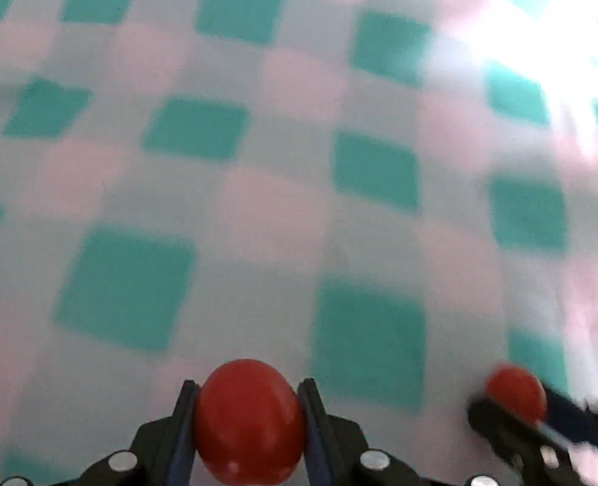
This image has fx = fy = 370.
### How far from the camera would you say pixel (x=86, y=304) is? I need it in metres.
0.129 m

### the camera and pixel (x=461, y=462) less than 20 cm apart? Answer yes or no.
yes

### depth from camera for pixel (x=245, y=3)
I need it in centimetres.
20.5 cm

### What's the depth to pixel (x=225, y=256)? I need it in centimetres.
15.6 cm

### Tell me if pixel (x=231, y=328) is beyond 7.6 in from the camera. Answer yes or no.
no

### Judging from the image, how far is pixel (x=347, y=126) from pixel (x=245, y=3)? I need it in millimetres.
106 mm

